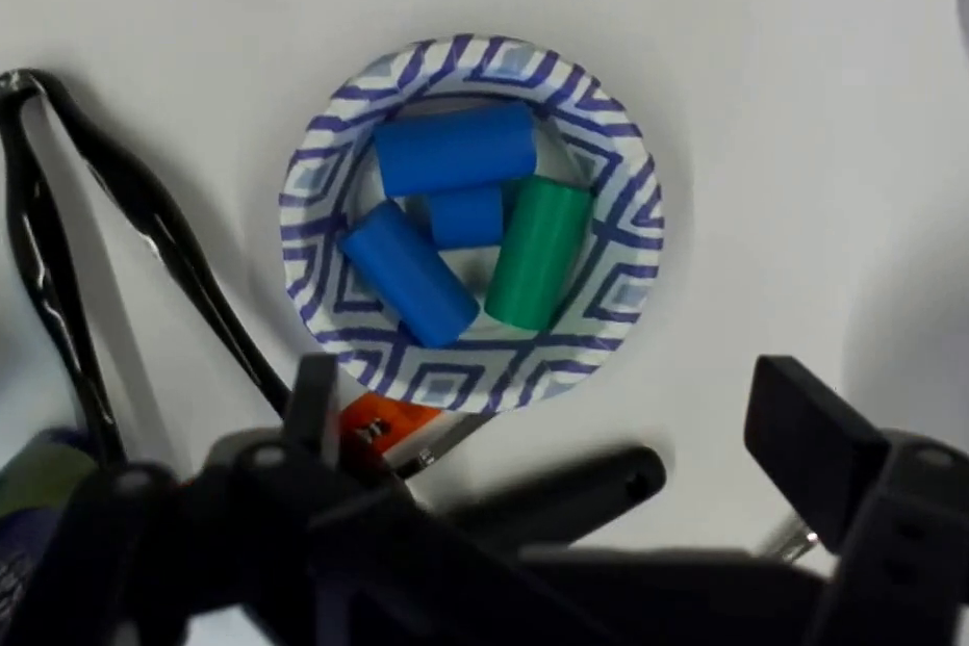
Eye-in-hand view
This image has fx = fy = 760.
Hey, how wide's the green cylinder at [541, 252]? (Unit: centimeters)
That'd be about 3.1 cm.
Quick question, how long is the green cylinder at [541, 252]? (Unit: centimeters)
Probably 6.1 cm.
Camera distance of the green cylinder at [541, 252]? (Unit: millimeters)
The depth is 308 mm.
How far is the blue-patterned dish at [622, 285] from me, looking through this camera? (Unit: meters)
Around 0.307 m.
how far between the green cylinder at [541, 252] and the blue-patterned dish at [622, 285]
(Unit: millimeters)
The distance is about 35 mm.
